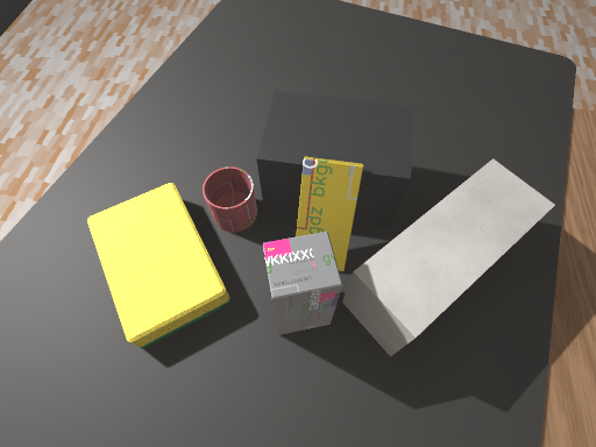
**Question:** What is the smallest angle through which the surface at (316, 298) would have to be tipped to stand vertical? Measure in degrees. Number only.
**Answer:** 0

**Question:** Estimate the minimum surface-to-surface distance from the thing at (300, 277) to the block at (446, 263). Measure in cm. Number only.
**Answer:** 1.3

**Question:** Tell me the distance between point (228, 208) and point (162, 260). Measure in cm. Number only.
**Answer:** 6.1

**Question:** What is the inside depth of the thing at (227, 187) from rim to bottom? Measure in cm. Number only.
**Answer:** 3.2

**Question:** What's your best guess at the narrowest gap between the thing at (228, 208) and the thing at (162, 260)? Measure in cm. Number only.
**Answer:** 1.6

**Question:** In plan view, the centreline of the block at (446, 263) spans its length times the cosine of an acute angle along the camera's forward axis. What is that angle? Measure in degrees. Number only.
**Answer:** 51

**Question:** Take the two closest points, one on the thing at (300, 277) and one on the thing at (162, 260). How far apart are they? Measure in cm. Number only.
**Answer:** 3.1

